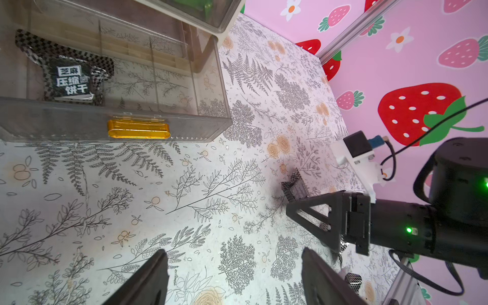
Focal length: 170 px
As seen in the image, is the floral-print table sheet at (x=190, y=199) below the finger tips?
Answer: No.
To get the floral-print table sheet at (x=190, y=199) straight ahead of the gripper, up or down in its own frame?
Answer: Down.
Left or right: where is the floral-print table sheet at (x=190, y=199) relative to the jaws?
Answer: Left.
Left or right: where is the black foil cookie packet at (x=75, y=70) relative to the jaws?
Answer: Left.
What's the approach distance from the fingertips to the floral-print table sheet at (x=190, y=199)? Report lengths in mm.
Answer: 105 mm.
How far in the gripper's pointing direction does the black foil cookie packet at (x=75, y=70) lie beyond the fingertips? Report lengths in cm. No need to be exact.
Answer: 11 cm.
